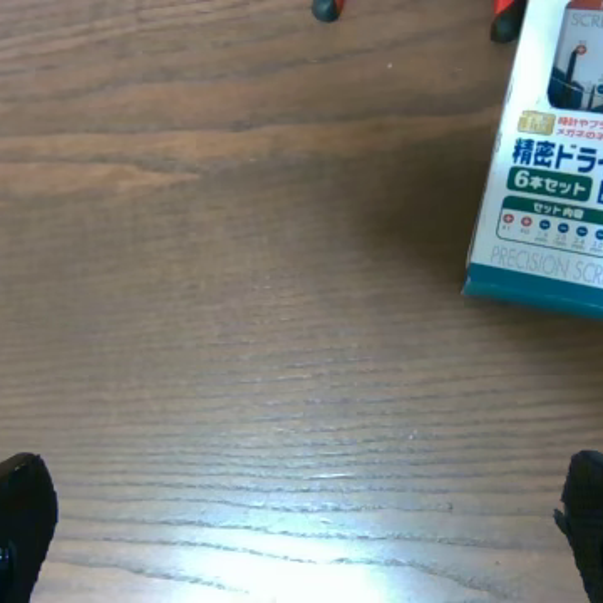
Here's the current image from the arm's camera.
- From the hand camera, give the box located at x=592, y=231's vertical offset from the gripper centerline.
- Up: 1.3 cm
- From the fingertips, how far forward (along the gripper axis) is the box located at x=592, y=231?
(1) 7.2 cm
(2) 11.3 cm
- (2)
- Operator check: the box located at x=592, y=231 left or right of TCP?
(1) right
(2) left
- (1)
